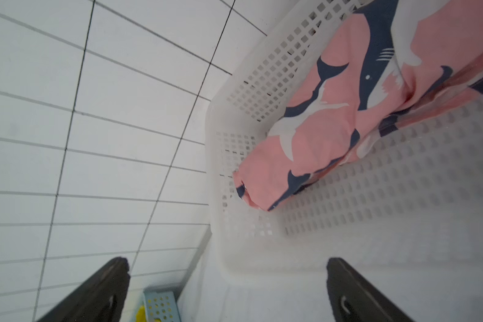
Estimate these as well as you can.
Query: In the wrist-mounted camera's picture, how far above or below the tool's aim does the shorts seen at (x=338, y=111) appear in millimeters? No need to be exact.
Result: up by 25 mm
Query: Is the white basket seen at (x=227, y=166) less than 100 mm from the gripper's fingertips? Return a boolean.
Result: false
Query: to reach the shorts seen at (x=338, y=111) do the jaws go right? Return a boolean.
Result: true
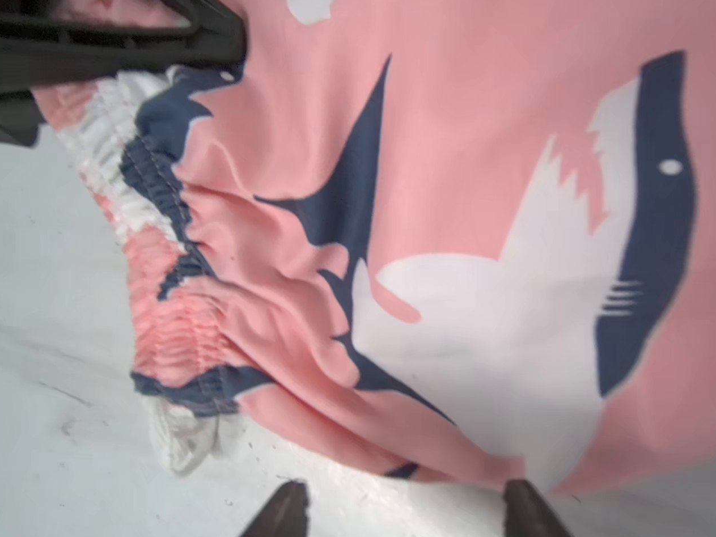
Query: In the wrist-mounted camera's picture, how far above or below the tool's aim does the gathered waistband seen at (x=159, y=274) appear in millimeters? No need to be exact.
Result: up by 31 mm
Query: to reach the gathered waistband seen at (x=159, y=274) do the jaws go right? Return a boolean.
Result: false
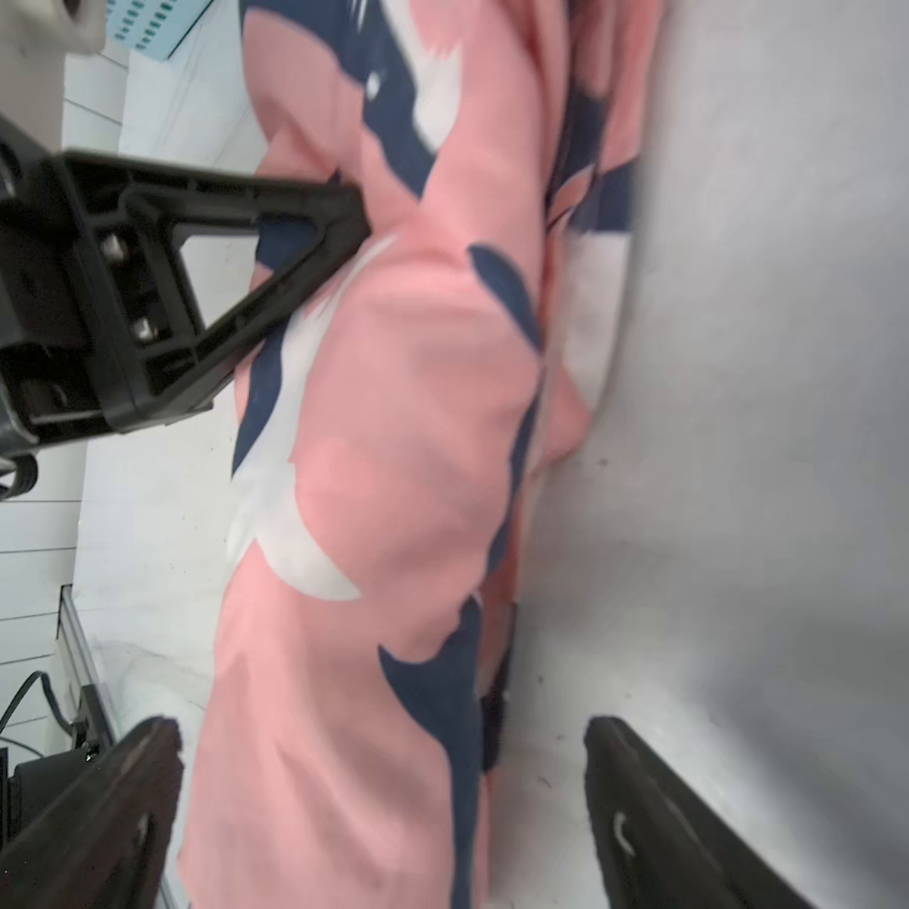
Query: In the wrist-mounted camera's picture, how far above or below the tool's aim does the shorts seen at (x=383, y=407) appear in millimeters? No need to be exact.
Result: up by 49 mm
